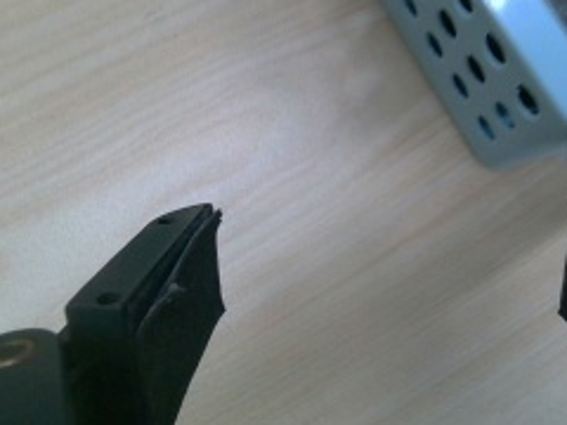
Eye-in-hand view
[request] What's the depth of point column 516, row 404 in this frame? Answer in a sentence.
[reply] The image puts point column 516, row 404 at a depth of 16.8 cm.
[request] Camera-to-point column 471, row 390 range? Answer in a sentence.
[reply] The image puts point column 471, row 390 at a depth of 16.8 cm.
[request] camera to point column 395, row 149 distance pls
Answer in a sentence.
[reply] From where the picture was taken, point column 395, row 149 is about 17.3 cm away.
[request] Does the gap between the lens and point column 339, row 57 exceed 8 cm? Reply YES or NO.
[reply] YES
[request] What's the distance from my viewpoint to point column 450, row 265? Answer in a sentence.
[reply] Point column 450, row 265 is at a depth of 17.1 cm.
[request] How far away does point column 400, row 123 sit from the point where this was shot? Answer in a sentence.
[reply] Measured from the camera, point column 400, row 123 is 17.4 cm away.
[request] If I drew a straight line from point column 395, row 149 to point column 400, row 123, how long would it be? Reply in plain English.
[reply] Straight-line distance, point column 395, row 149 to point column 400, row 123: 0.9 cm.
[request] Point column 29, row 317 is how far from the camera? Answer in a sentence.
[reply] From the viewpoint of this photo, point column 29, row 317 is 17.0 cm away.
